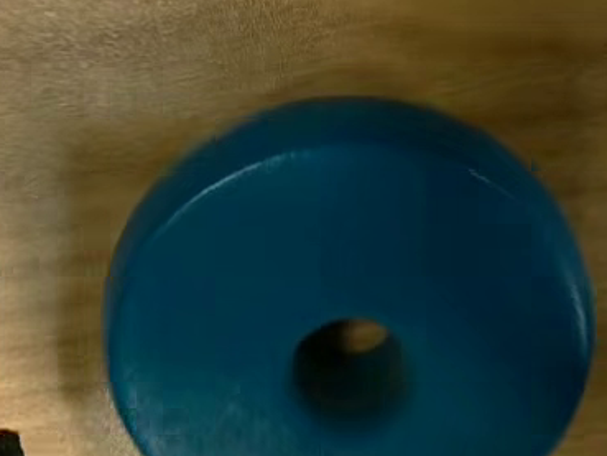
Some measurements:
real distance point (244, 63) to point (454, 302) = 42mm
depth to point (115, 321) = 82mm
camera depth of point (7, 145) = 93mm
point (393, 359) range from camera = 90mm
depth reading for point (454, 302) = 79mm
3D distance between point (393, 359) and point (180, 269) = 33mm
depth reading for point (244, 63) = 89mm
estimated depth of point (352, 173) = 74mm
